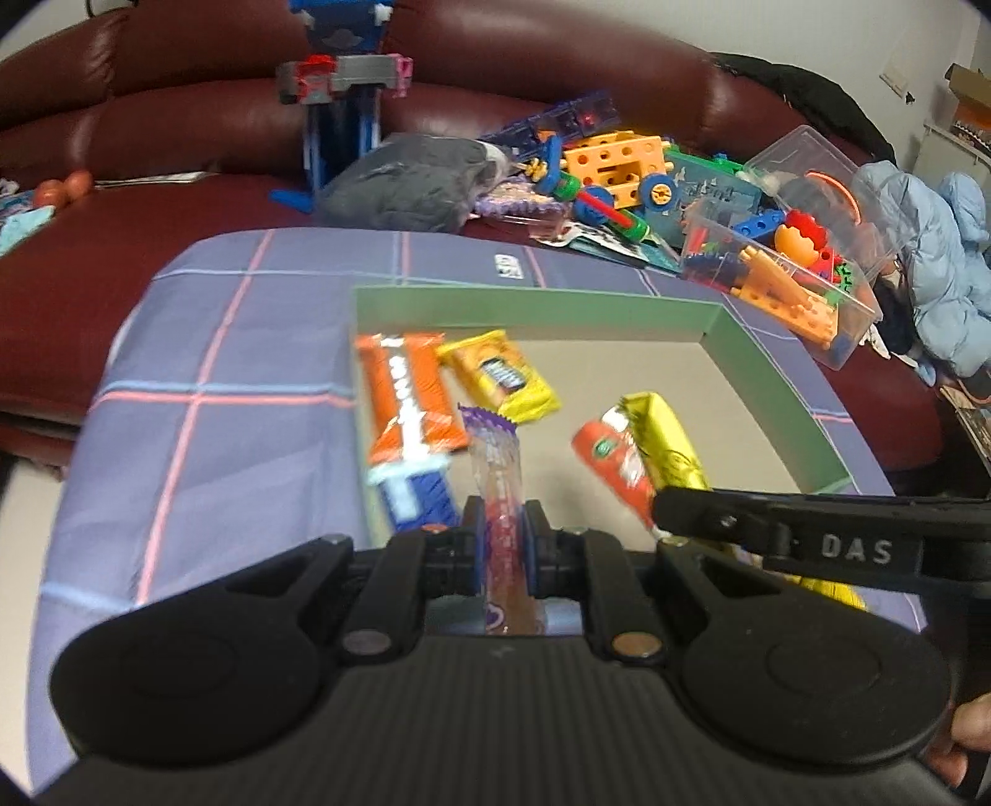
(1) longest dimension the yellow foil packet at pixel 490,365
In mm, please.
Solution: 84 millimetres
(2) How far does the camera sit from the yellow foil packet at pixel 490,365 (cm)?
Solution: 34.3 centimetres
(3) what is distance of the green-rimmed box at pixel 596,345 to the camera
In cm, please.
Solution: 43.2 centimetres
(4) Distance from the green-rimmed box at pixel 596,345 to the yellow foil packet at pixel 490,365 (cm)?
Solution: 13.6 centimetres
